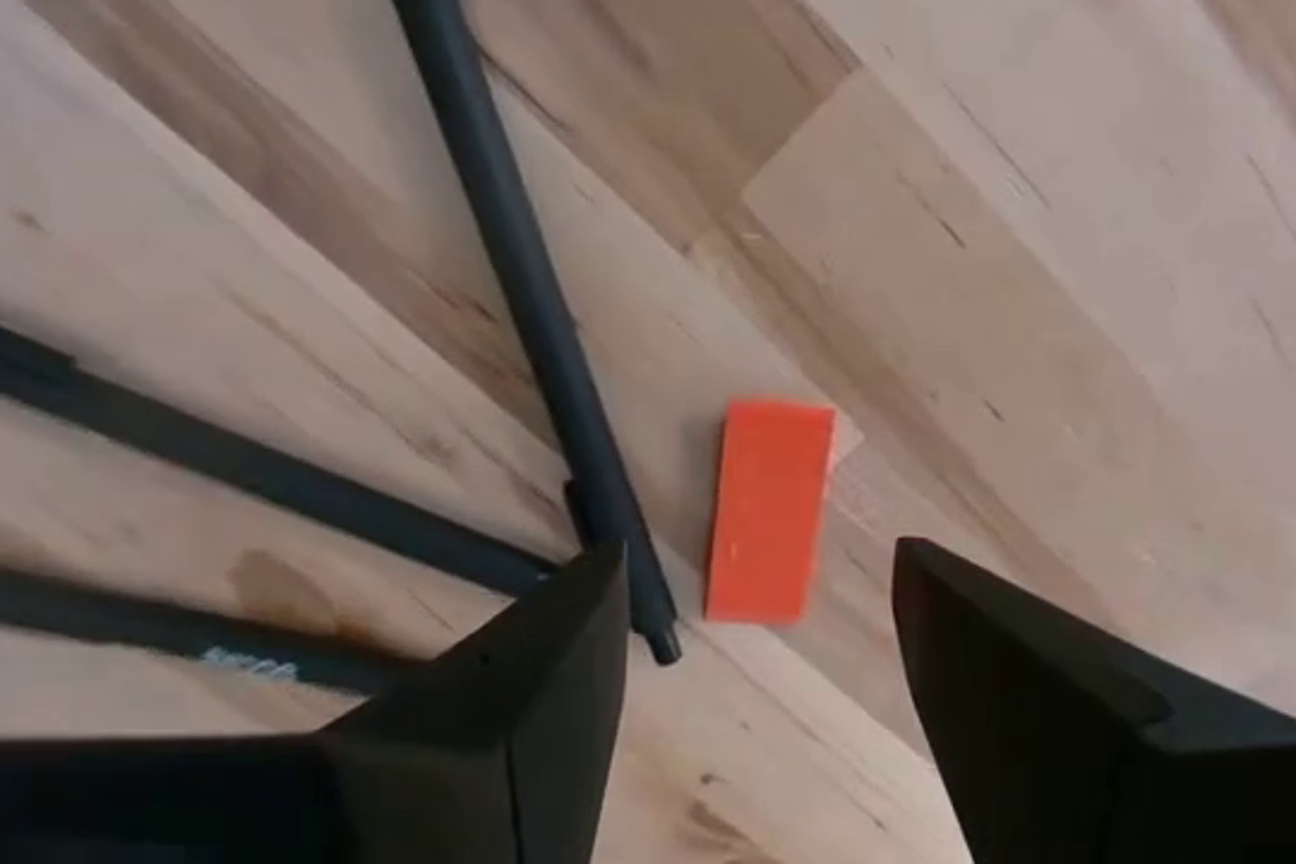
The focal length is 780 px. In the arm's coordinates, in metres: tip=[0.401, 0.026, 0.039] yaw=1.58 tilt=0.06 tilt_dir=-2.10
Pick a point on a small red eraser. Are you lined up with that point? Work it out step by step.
Small red eraser: at (776, 440)
Spot straight below the gripper: (766, 464)
Gap right in the picture ≈ 0.001 m
Gap up in the picture ≈ 0.005 m
Picture right, in the arm's axes = (cos(yaw), sin(yaw)) = (cos(1.58), sin(1.58)) = (-0.009, 1.000)
Picture up, in the arm's axes = (-sin(yaw), cos(yaw)) = (-1.000, -0.009)
Move = gap right · picture right + gap up · picture up = 0.001 · (-0.009, 1.000) + 0.005 · (-1.000, -0.009) = (-0.005, 0.001) m
New position = tip + move = (0.401, 0.026) + (-0.005, 0.001) = (0.396, 0.027) m
Distance to move = √((-0.005)² + 0.001²) = 0.005 m
Lined up (within 0.02 m)? 0.005 < 0.02, so yes
